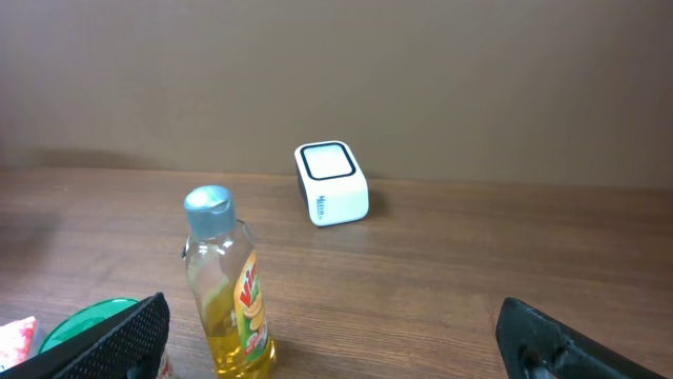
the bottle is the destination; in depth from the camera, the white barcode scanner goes closer
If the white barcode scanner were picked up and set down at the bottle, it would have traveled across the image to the left.
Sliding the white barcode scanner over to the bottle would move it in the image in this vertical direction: down.
